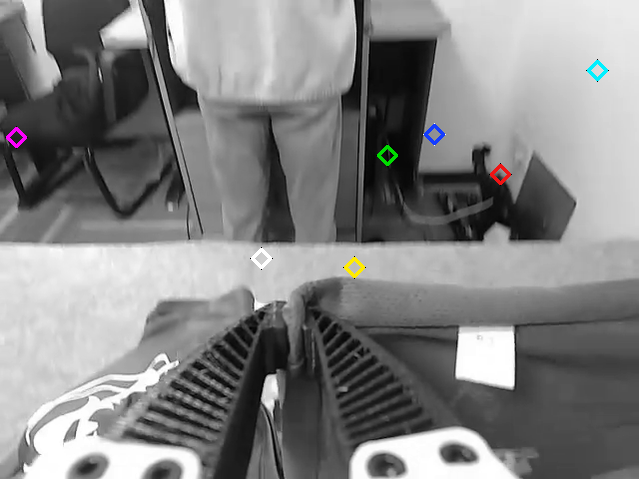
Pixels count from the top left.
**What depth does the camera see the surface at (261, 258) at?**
2.1 feet

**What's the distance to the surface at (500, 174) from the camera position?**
5.9 feet

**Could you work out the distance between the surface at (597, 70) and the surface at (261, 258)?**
3.5 feet

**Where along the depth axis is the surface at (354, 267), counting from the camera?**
2.0 feet

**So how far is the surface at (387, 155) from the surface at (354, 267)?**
4.8 feet

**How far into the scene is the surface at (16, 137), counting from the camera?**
5.4 feet

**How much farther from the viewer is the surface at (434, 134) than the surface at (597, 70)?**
2.4 feet

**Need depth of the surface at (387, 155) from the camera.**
6.5 feet

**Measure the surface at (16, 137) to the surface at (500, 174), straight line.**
6.0 feet

